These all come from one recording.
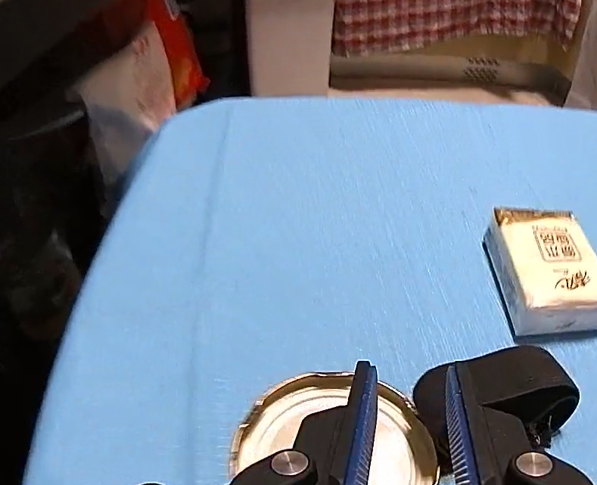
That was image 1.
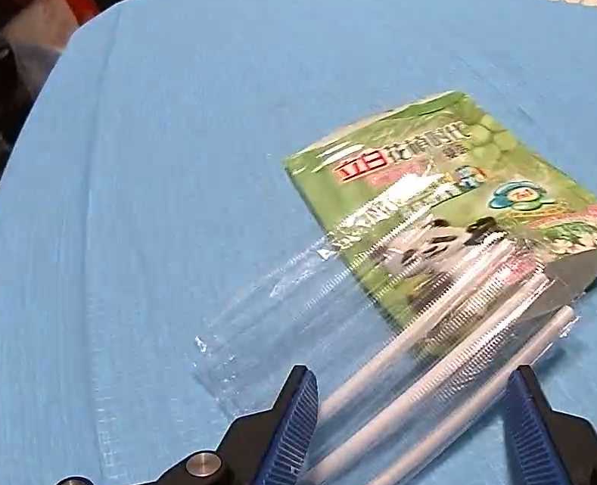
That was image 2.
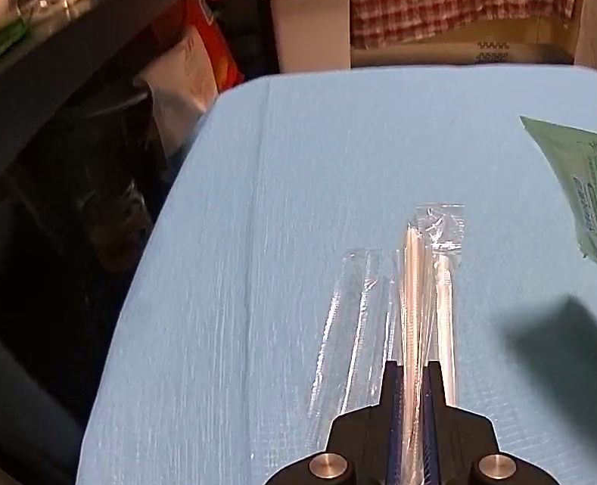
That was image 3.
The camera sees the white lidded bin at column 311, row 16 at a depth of 921 mm.
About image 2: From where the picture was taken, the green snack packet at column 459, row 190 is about 176 mm away.
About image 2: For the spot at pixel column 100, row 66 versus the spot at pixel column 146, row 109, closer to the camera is the spot at pixel column 146, row 109.
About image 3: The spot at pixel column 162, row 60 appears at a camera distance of 550 mm.
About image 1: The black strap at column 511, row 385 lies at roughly 147 mm from the camera.
